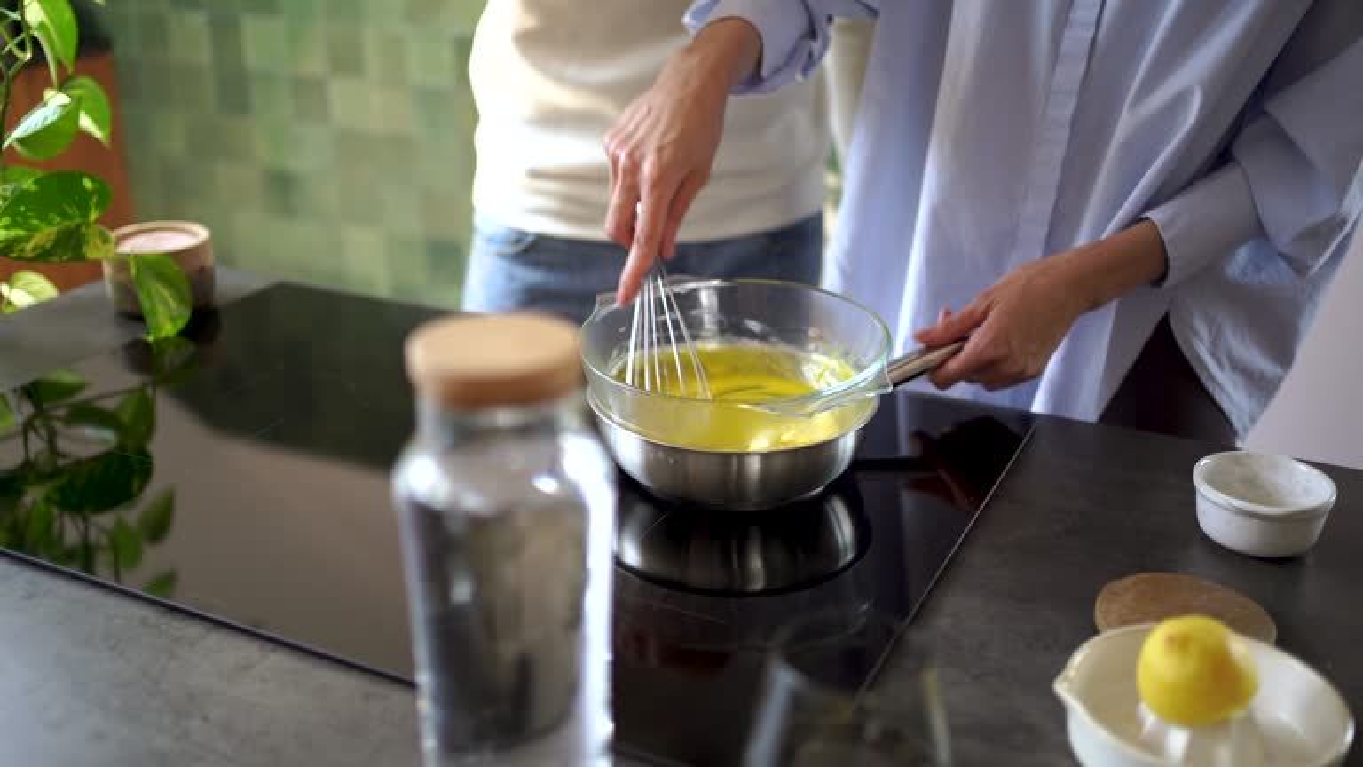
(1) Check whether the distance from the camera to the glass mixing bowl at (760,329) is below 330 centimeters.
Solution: yes
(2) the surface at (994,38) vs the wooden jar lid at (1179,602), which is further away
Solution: the surface at (994,38)
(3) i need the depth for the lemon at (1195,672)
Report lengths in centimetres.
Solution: approximately 91.1 centimeters
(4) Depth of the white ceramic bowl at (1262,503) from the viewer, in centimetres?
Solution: approximately 116.0 centimeters
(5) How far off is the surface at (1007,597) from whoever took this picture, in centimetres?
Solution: approximately 110.7 centimeters
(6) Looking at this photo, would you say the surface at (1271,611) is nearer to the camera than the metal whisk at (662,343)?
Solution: yes
